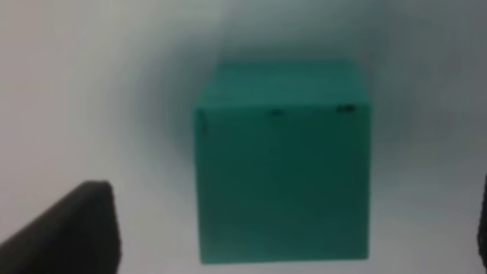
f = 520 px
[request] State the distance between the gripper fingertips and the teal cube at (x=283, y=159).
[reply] 13 millimetres
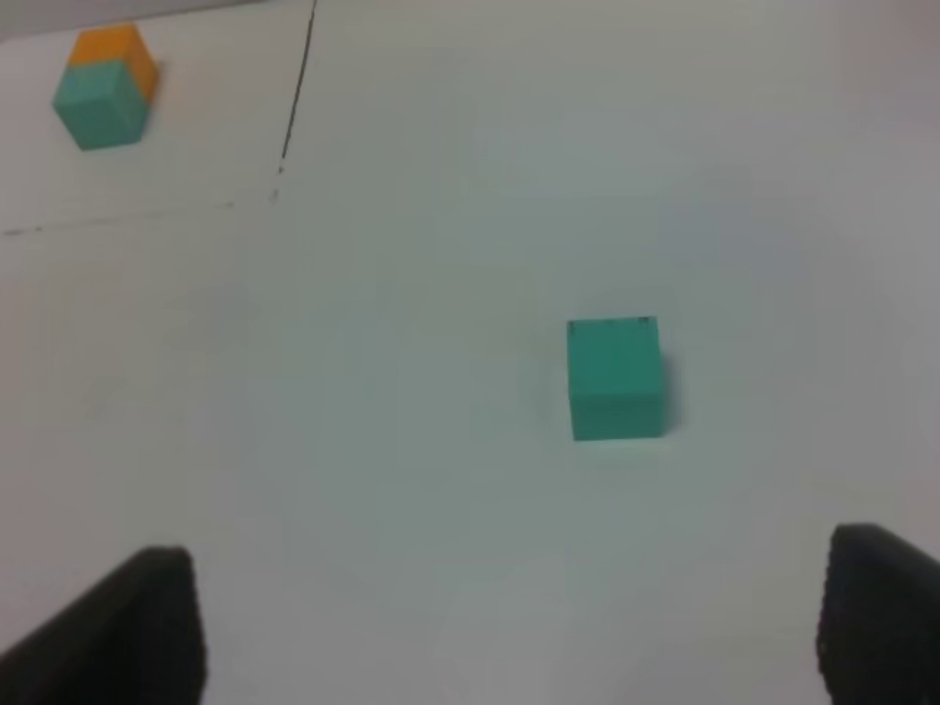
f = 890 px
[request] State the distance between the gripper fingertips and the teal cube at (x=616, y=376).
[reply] 269 millimetres
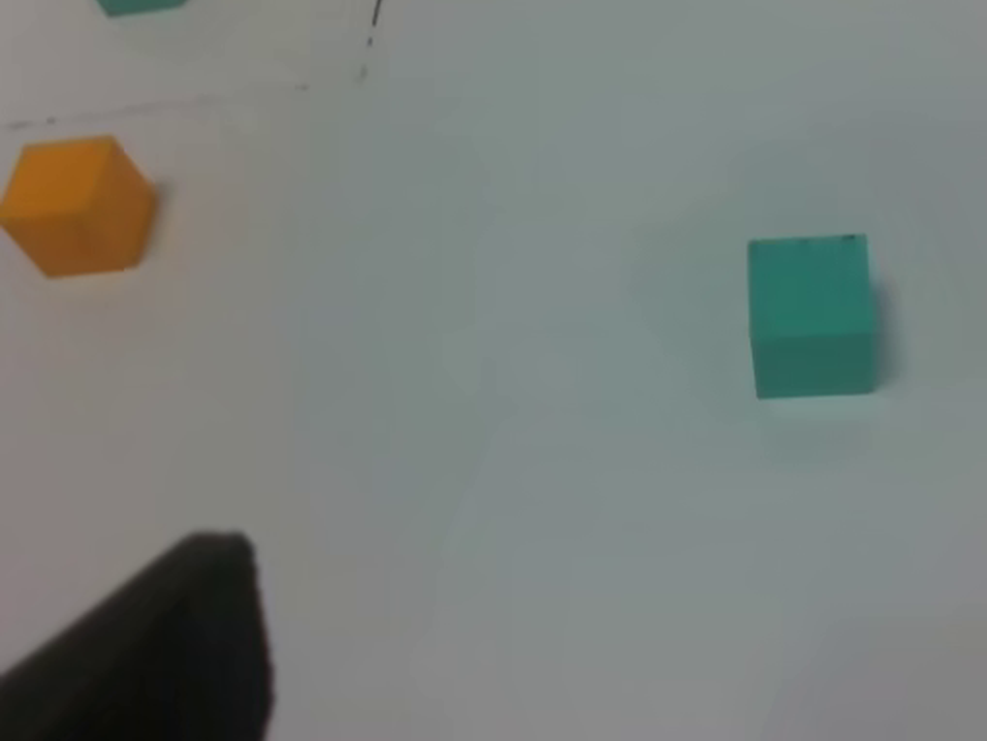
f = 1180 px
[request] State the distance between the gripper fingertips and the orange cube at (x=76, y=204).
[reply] 405 millimetres
